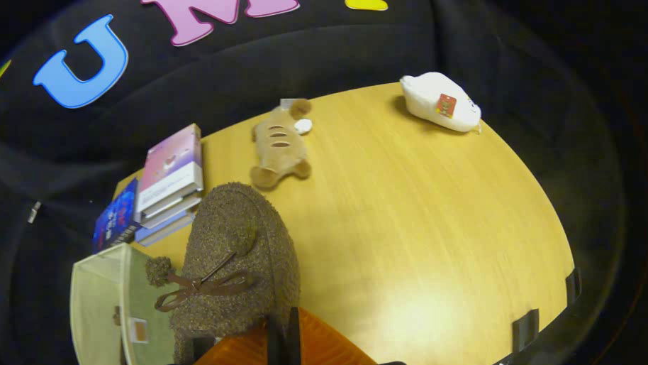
> So how far is the plush toy at column 279, row 145 from the worktop at column 417, row 238? Answer in cm.
30.5
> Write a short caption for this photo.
Fuzzy slipper, toys and books on a wooden table
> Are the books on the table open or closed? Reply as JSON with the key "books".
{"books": "closed"}
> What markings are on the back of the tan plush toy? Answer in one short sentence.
It has a few short dark brown stripes across its back.
> Report the point-to-point distance between the surface at column 470, row 175 and the fuzzy brown shoe at column 236, row 267. Answer in cm.
43.8
> Looking at this photo, what's the depth of the plush toy at column 279, row 145? Answer in cm.
43.4
> Along the viewing direction, how far away is the worktop at column 417, row 238? Answer in cm.
33.3
